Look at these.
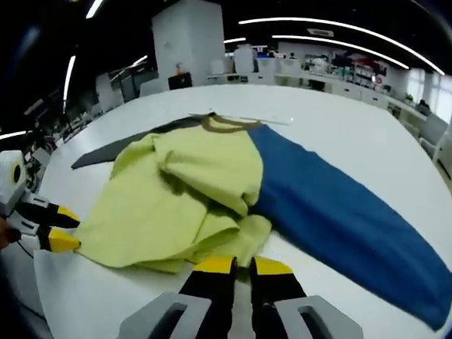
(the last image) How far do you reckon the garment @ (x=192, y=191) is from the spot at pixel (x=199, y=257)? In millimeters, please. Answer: 73
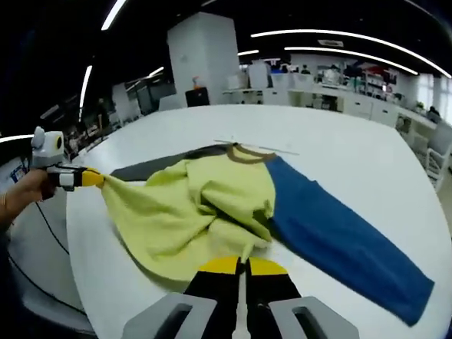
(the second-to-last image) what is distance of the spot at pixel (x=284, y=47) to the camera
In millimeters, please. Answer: 4880
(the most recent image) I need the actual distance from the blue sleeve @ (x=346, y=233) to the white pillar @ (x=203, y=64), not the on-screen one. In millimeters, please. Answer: 3052
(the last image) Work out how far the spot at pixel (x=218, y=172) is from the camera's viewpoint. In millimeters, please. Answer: 353
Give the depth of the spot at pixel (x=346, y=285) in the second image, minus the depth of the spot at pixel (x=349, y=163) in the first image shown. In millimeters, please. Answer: -75
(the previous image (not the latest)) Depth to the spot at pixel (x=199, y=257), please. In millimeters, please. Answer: 115
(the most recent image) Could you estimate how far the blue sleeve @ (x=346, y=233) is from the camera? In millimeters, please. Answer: 173
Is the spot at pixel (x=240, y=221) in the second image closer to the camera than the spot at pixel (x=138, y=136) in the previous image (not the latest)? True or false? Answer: true
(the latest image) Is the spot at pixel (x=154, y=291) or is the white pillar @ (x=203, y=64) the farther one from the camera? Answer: white pillar @ (x=203, y=64)
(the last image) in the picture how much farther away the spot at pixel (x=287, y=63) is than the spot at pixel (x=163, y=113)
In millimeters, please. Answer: 2302
